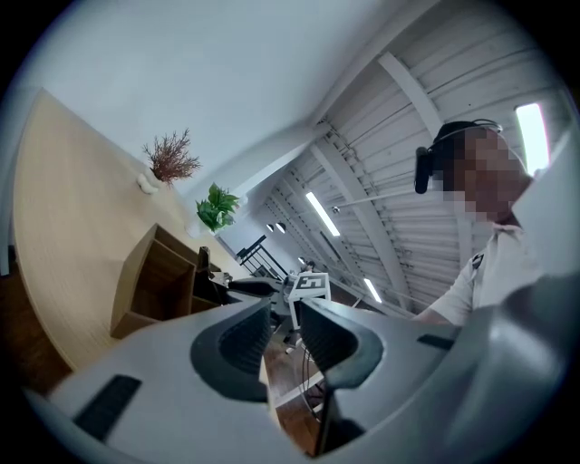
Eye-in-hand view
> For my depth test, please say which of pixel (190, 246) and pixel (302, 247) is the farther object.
pixel (302, 247)
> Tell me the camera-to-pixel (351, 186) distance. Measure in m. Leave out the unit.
2.16
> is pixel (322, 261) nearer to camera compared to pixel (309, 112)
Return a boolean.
false
